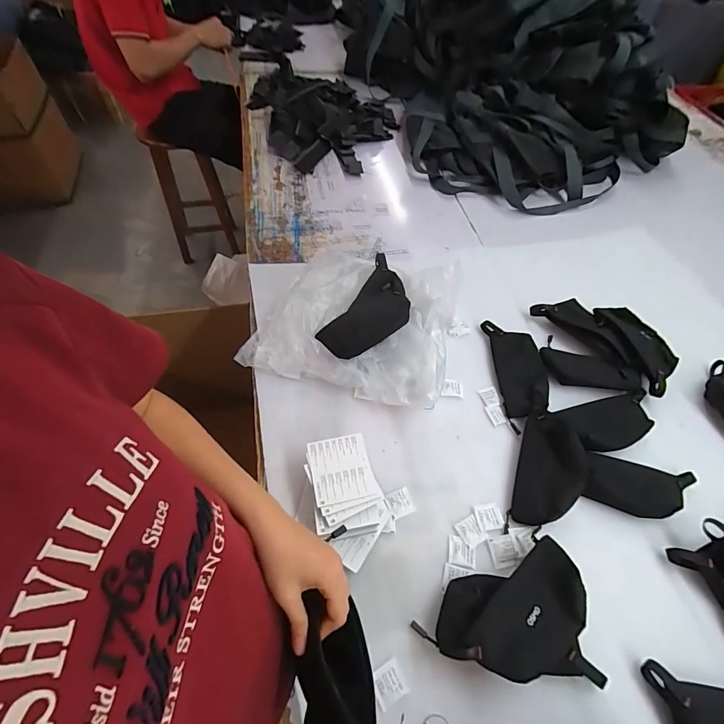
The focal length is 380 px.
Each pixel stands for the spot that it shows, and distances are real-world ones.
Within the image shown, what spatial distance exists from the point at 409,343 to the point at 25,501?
0.62 metres

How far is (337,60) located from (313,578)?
2.17m

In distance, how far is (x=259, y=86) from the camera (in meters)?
1.43

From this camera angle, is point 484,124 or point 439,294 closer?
point 439,294

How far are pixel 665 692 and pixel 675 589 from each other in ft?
0.46

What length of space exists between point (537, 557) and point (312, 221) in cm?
89.3

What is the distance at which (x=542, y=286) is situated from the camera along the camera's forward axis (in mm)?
936

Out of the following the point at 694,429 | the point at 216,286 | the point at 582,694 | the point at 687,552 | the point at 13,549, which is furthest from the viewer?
the point at 216,286

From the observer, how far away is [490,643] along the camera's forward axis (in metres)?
0.47

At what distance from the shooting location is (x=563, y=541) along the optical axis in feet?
1.90

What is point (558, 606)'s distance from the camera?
0.50 metres

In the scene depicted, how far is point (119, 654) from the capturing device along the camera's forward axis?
193 mm

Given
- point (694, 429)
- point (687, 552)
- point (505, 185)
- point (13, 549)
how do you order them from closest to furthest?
point (13, 549) < point (687, 552) < point (694, 429) < point (505, 185)

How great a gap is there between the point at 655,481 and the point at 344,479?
52.1 centimetres

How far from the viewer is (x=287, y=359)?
719 millimetres

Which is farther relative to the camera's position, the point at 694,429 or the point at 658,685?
the point at 694,429

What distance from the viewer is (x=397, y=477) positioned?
0.63 meters

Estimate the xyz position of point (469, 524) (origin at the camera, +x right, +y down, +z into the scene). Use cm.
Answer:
(16.9, 25.4, 58.8)

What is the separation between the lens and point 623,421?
694mm

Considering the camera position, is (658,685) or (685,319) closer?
(658,685)

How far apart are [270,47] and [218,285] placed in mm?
1179

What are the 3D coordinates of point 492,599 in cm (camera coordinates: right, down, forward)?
(17.6, 32.1, 50.8)

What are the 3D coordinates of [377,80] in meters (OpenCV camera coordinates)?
(0.066, -1.196, 1.598)
